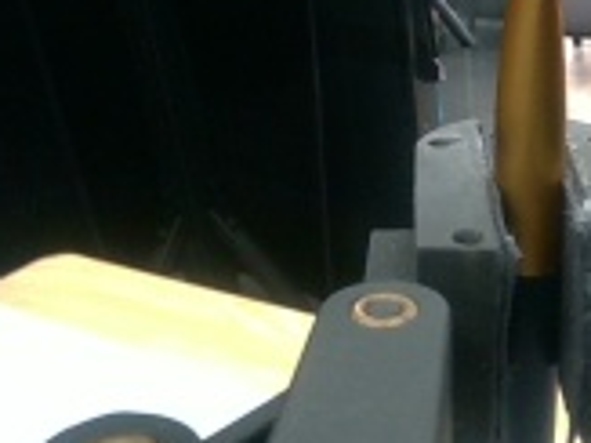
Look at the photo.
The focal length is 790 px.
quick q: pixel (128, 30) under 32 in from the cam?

No.

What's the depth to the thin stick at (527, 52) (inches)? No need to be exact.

4 in.

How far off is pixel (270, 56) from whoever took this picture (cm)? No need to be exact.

141 cm.

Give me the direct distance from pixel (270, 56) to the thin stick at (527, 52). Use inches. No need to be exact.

53 in.

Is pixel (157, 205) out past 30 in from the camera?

Yes.

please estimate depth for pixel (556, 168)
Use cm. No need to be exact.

10 cm.

